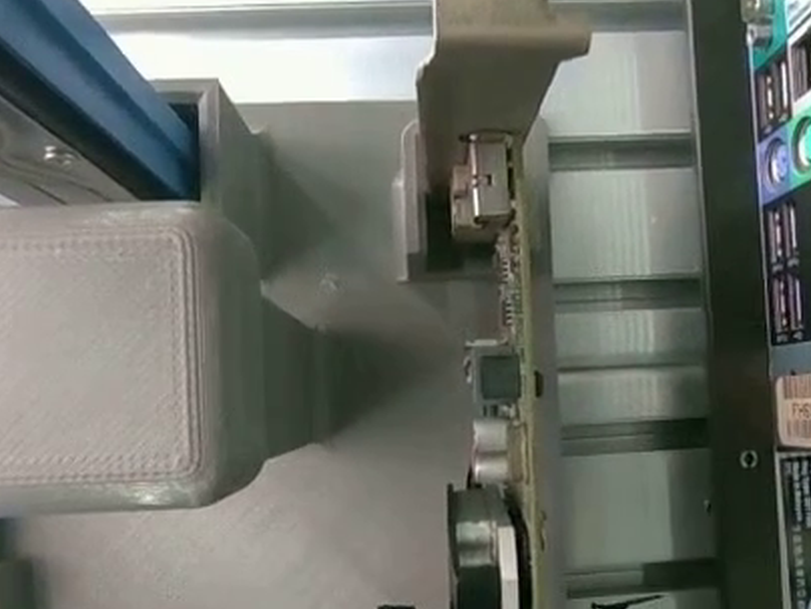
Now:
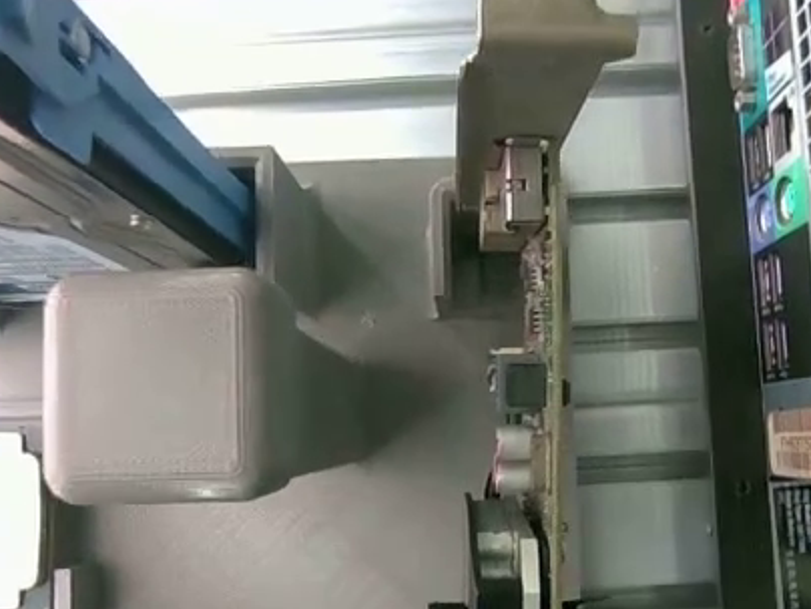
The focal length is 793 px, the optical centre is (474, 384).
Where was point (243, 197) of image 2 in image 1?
[184, 136]
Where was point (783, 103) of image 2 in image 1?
[807, 35]
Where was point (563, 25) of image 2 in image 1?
moved
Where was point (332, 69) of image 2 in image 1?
out of view
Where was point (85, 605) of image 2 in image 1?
out of view
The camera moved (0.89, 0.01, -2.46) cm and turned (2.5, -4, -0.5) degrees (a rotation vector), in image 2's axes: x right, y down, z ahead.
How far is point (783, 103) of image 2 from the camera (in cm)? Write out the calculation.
In image 1: (807, 35)
Lens distortion: small
With the camera's turn undone = (807, 35) rotated by (-2.5, 4, 0.5) degrees = (870, 68)
Shift in x = 870 − 783 = 87 px
Pixels from centre = 870 − 474 = 396 px
Depth = (focal length × move right − pixels from centre × move ahead) ÷ shift = (793 × 0.89 − 396 × (-2.46)) ÷ 87 = (705.77 − (-974.16)) ÷ 87 = 1679.93 ÷ 87 = 19.3 cm
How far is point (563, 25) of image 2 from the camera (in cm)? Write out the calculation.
In image 1: it moved, so can't triangulate
Depth by eye ≈ 10.8 cm
